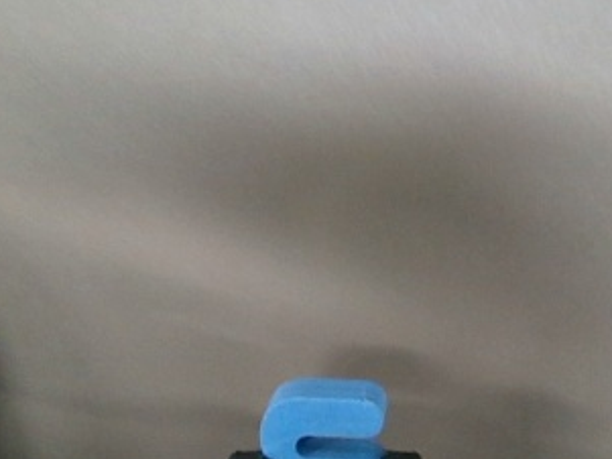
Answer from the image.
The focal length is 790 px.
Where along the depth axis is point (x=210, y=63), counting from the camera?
Depth: 18.5cm.
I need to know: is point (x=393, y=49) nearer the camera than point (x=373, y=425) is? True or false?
False
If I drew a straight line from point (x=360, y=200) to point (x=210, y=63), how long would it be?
4.8cm or so.
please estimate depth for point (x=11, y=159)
Point (x=11, y=159) sits about 19.7cm away.
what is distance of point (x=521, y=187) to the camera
It's roughly 18.2cm from the lens.
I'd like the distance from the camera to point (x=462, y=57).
17.7cm from the camera.
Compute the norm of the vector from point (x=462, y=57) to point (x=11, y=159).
approx 11.1cm
